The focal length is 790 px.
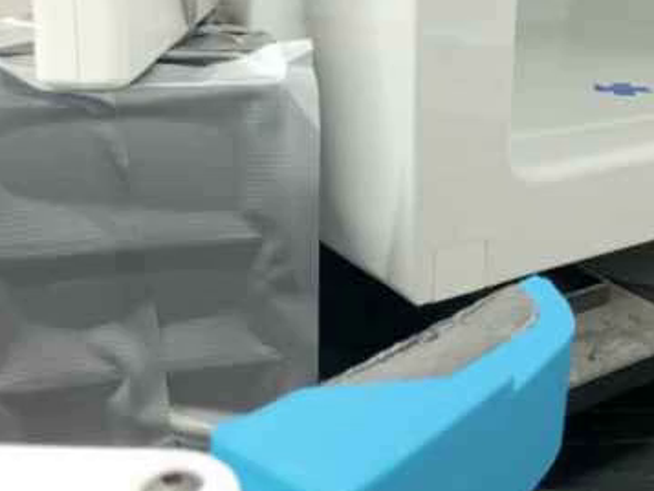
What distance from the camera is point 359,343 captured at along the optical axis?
0.261 meters

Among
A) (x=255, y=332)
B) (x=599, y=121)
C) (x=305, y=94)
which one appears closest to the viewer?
(x=305, y=94)

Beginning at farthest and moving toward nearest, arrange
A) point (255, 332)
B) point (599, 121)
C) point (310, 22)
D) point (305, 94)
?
point (599, 121), point (310, 22), point (255, 332), point (305, 94)

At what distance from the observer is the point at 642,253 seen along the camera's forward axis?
308mm

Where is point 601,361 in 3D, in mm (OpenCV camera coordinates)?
(77, 33, 219)

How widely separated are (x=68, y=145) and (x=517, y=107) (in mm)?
180

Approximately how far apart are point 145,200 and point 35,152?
0.026 metres

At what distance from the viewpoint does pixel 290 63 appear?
0.194 metres

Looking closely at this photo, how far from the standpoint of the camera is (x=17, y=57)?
0.622ft

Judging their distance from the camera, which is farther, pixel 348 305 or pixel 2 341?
pixel 348 305

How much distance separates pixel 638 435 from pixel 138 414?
0.463 ft

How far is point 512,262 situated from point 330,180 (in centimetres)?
6.1

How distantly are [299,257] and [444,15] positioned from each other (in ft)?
0.238

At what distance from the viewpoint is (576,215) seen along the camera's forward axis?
0.243 meters

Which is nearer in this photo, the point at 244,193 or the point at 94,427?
the point at 244,193

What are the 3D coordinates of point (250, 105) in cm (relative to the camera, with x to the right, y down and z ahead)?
(-1.8, -3.4, 19.2)

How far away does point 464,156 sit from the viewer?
21.7cm

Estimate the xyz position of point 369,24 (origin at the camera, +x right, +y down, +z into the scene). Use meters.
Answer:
(0.011, -0.060, 0.215)

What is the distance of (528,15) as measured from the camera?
1.647 feet

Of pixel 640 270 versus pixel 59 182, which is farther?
pixel 640 270

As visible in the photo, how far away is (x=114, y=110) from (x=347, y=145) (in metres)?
0.071

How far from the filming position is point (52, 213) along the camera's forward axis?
199 millimetres

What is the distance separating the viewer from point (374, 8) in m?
0.211
